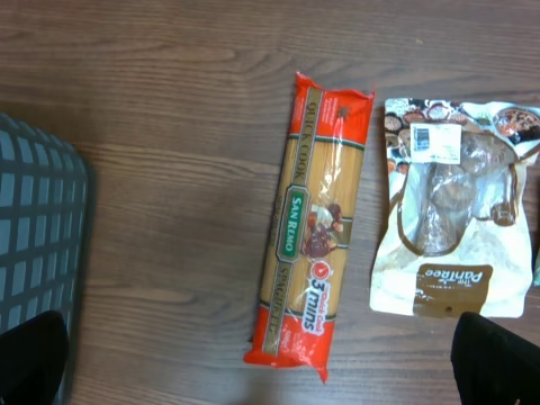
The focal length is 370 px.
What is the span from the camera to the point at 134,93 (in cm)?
42.0

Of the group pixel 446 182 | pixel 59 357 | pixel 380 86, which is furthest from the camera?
pixel 380 86

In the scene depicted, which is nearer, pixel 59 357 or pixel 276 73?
pixel 59 357

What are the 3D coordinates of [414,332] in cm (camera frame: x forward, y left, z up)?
(40.5, -15.8, -14.3)

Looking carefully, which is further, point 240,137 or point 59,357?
point 240,137

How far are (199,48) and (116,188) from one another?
188 mm

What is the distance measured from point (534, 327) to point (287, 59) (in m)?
0.395

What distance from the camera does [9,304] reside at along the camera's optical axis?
272 millimetres

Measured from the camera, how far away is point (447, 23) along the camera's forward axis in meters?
0.399

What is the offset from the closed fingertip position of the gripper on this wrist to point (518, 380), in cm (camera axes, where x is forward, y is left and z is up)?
(-2.2, -5.3, -0.1)

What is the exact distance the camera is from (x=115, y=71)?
42.1cm

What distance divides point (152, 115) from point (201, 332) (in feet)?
0.847

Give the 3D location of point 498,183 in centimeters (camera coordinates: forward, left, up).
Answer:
(37.2, -22.9, 1.8)

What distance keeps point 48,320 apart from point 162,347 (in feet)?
1.241

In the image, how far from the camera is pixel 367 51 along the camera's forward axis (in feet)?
1.326

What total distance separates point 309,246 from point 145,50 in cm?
29.3

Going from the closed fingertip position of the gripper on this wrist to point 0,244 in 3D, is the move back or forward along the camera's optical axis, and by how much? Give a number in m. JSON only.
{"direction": "forward", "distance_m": 0.158}

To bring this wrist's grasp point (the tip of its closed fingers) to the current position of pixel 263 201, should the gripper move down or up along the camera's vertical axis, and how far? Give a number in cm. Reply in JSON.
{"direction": "up", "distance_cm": 3.5}

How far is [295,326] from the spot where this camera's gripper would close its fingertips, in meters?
0.293

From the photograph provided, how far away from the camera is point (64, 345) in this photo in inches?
3.47

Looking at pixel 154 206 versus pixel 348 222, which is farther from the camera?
pixel 154 206

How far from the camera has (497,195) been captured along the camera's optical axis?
0.374 metres

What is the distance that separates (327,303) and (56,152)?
0.980ft

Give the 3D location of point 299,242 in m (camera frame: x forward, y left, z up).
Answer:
(0.374, -0.030, -0.041)

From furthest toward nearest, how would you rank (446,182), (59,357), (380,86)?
(380,86)
(446,182)
(59,357)

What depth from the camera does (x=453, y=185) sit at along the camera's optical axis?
373 mm

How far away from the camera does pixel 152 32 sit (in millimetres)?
418
